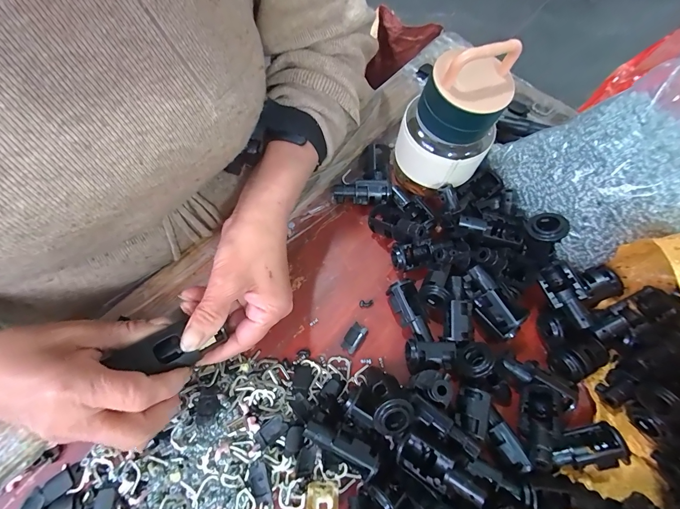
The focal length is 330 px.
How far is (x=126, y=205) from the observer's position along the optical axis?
0.182 meters

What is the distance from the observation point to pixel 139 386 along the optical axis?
186mm

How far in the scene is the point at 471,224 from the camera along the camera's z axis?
268 mm

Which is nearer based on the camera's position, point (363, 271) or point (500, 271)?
point (500, 271)

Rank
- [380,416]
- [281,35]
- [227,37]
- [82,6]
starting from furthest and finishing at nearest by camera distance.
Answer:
[281,35], [380,416], [227,37], [82,6]

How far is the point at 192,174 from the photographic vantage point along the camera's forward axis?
0.659 ft

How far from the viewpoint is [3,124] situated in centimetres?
13.7

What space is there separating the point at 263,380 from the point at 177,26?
23.1 centimetres

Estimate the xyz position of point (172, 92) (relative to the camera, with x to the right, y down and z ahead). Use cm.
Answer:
(-8.5, -8.2, 16.7)

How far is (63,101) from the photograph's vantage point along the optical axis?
145mm

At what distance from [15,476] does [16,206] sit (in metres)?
0.210

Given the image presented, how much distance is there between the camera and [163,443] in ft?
0.776

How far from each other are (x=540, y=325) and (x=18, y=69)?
354 millimetres

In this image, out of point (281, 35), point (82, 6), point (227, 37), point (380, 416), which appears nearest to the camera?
point (82, 6)

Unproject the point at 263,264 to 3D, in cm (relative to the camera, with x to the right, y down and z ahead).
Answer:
(-5.1, 0.6, 22.0)

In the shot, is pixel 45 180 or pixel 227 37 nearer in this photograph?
pixel 45 180

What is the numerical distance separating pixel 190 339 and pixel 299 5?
242 mm

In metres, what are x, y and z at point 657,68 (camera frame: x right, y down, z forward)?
(0.238, -0.140, 0.247)

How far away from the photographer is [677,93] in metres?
0.230

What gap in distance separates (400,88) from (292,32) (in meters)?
0.151

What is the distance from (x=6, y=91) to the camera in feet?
0.438

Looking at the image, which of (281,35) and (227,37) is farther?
(281,35)

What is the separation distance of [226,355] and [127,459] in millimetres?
103
